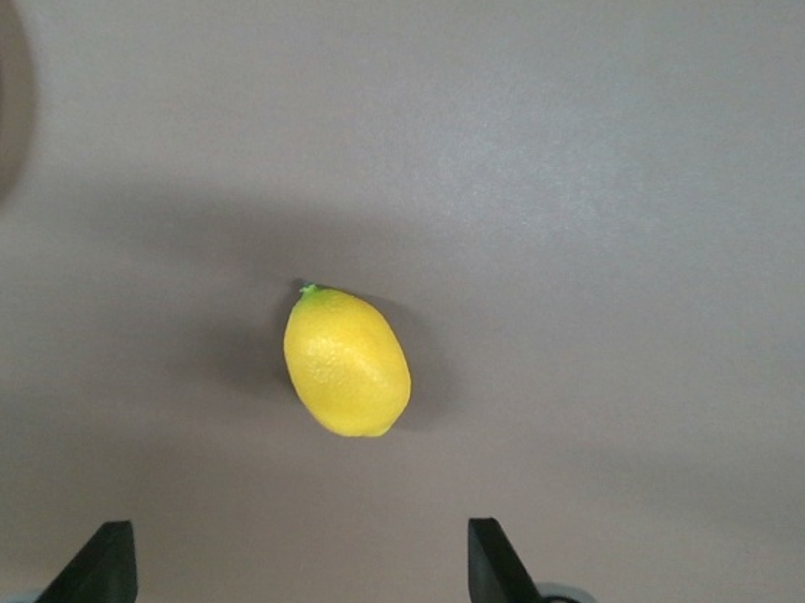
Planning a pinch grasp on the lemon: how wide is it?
62 mm
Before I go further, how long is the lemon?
94 mm, roughly.
